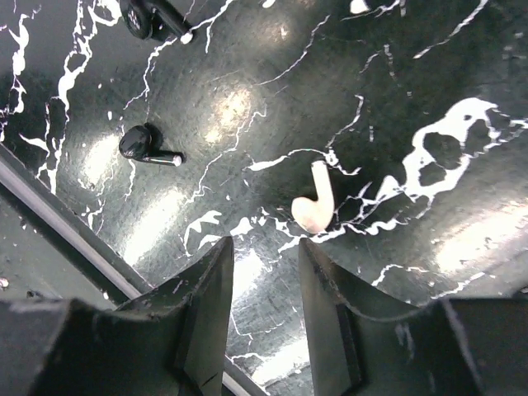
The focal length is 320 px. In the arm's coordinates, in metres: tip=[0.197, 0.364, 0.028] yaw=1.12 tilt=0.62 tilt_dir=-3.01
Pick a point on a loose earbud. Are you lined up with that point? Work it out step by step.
Loose earbud: at (317, 205)
Spot straight below the gripper: (275, 228)
Offset right in the image ≈ 0.021 m
Offset up in the image ≈ 0.017 m
Image right, in the arm's axes = (cos(yaw), sin(yaw)) = (cos(1.12), sin(1.12)) = (0.436, 0.900)
Image up, in the arm's axes = (-sin(yaw), cos(yaw)) = (-0.900, 0.436)
Move = offset right × image right + offset up × image up = 0.021 × (0.436, 0.900) + 0.017 × (-0.900, 0.436) = (-0.006, 0.026) m
Goal = tip + move = (0.197, 0.364) + (-0.006, 0.026) = (0.191, 0.390) m
Length of the move = √((-0.006)² + 0.026²) = 0.027 m
Lined up (within 0.02 m)? 0.027 ≥ 0.02, so no
